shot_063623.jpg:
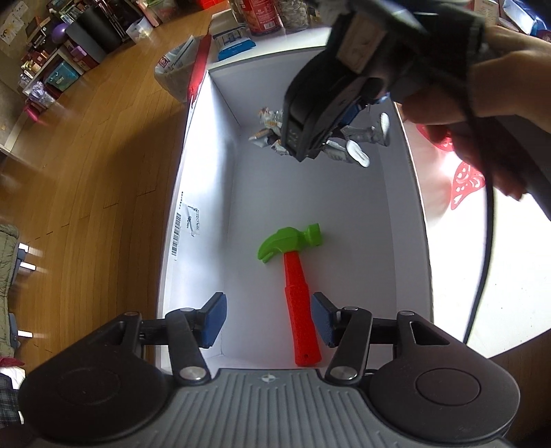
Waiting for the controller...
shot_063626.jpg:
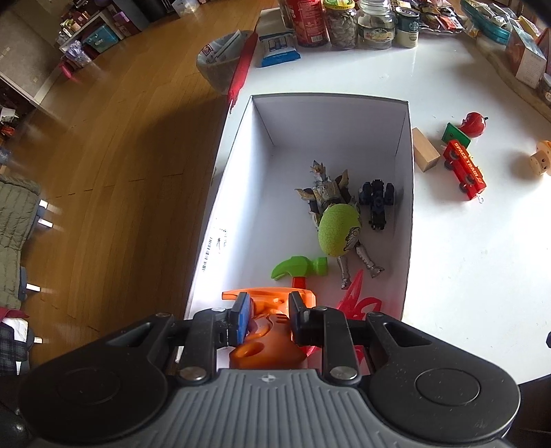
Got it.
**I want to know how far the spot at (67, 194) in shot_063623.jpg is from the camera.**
Its depth is about 1.016 meters.

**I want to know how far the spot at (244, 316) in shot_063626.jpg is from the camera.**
0.116 meters from the camera.

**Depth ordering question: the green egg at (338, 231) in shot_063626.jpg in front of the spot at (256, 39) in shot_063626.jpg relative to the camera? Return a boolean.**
true

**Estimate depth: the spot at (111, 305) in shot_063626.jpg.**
0.779 meters, roughly.

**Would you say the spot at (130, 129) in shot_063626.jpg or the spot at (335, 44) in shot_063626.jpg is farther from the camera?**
The farther one is the spot at (130, 129) in shot_063626.jpg.

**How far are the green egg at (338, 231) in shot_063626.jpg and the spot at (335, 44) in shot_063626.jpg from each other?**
My estimate is 0.457 meters.

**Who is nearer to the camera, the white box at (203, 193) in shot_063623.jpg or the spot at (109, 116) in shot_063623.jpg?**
Looks like the white box at (203, 193) in shot_063623.jpg.

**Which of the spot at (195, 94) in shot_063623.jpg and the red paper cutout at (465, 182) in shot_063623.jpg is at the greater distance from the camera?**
It's the spot at (195, 94) in shot_063623.jpg.

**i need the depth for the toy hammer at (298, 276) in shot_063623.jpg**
It's roughly 0.270 meters from the lens.

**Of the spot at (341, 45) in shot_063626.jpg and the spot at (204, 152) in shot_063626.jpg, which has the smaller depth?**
The nearer one is the spot at (341, 45) in shot_063626.jpg.

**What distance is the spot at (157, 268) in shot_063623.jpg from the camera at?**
0.701 meters, roughly.

